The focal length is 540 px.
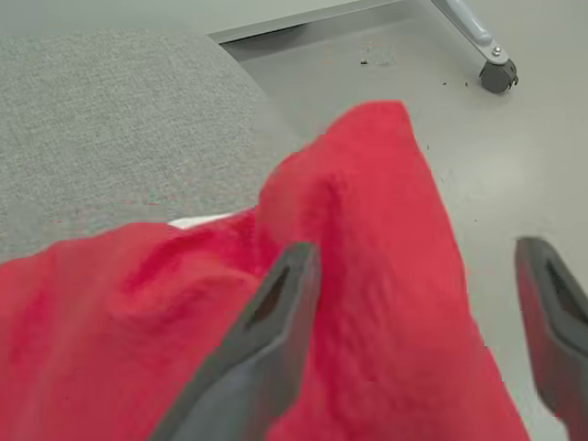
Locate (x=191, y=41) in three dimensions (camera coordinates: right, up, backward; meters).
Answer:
(-0.070, 0.125, -0.396)

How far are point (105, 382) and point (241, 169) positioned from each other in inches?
6.01

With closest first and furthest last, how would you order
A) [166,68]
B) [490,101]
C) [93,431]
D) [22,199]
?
[93,431], [22,199], [166,68], [490,101]

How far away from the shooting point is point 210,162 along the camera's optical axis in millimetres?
319

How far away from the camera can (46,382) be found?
20.3cm

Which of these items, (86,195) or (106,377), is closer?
(106,377)

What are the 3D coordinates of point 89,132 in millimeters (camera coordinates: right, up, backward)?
(-111, 48, -322)

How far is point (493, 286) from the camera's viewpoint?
64.3 centimetres

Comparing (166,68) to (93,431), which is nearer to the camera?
(93,431)

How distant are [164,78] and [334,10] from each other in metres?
0.571

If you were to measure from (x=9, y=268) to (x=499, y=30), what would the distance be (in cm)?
91.8

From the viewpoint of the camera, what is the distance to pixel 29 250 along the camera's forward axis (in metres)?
0.274

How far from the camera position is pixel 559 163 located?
75.7 centimetres

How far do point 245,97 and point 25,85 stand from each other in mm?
124

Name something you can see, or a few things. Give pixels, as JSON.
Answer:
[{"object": "garment", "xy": [353, 391]}, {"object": "wheeled stand leg", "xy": [467, 3]}]

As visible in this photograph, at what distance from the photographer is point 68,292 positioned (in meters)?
0.216

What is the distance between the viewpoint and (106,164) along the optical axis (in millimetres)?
310

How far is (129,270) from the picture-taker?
0.207 meters
